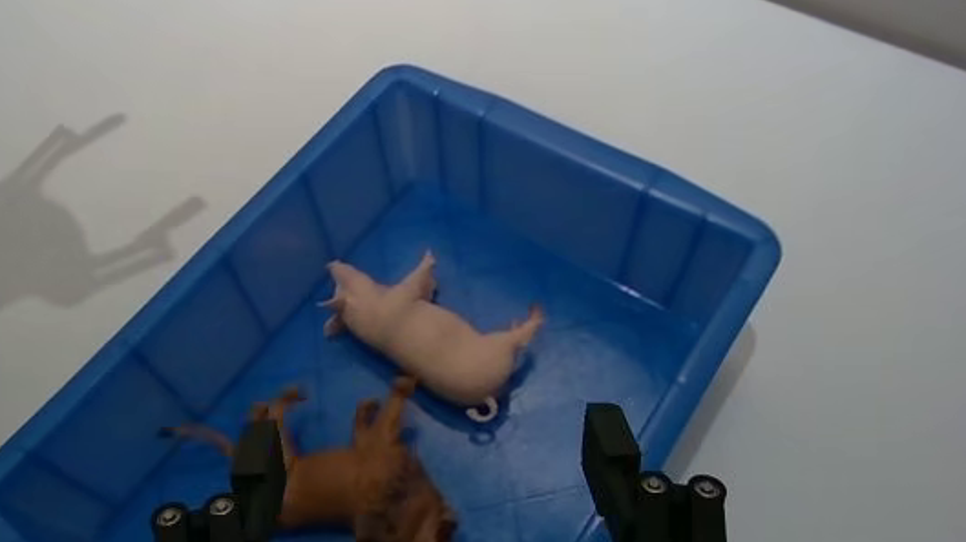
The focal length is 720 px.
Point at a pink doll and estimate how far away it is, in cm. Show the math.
Position in the image: (428, 336)
Edges: (331, 275), (517, 366)
Apparent span = √((517 − 331)² + (366 − 275)²) = 207 px
Actual span ≈ 9.3 cm
Distance = focal length × actual span ÷ apparent span = 720 × 9.3 ÷ 207 = 32.3 cm
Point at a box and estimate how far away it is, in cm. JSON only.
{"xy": [125, 508], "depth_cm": 28.9}
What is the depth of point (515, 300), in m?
0.33
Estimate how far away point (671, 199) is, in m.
0.27
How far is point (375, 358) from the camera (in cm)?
31.9
